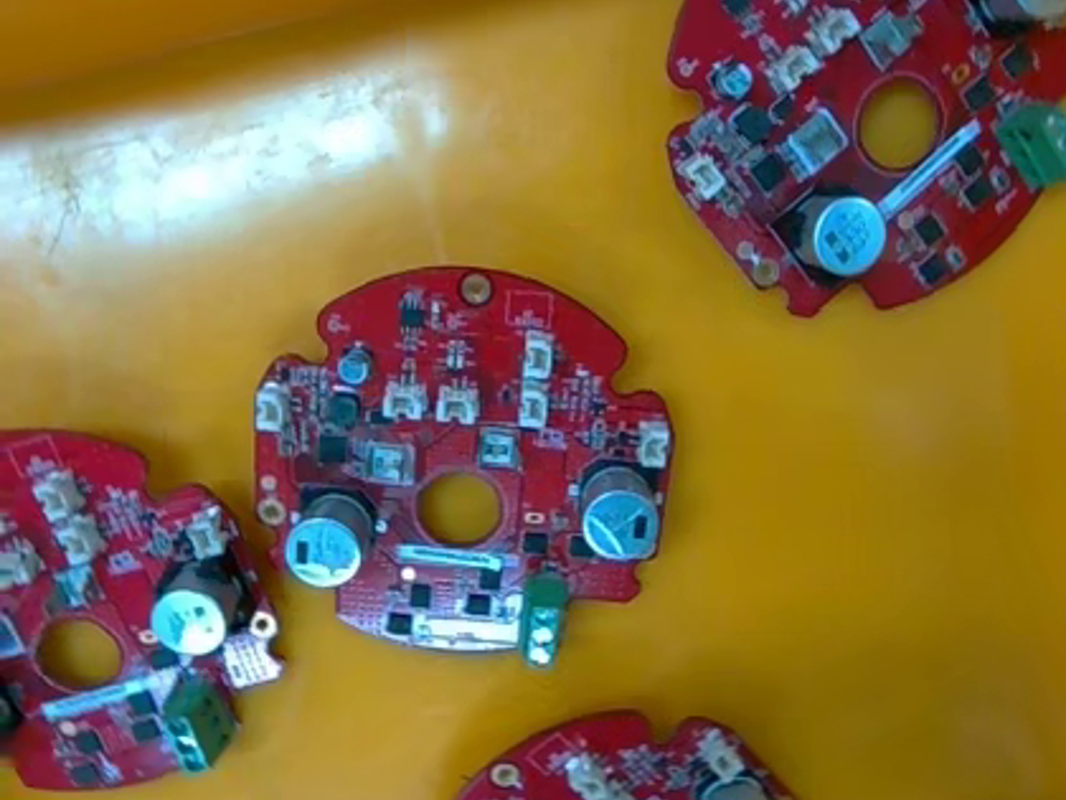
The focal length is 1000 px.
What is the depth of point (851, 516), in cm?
23.7
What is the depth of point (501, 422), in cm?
21.6
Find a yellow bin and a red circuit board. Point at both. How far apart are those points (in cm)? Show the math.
Yellow bin: pixel (255, 1), depth ≈ 19.6 cm
Red circuit board: pixel (810, 29), depth ≈ 20.3 cm
Offset across the image ≈ 11.1 cm
Depth offset = 20.3 - 19.6 = 0.7 cm
Total distance = sqrt(offset across the image^2 + depth offset^2) = sqrt(11.1^2 + 0.7^2) = 11.1 cm
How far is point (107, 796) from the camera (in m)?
0.240
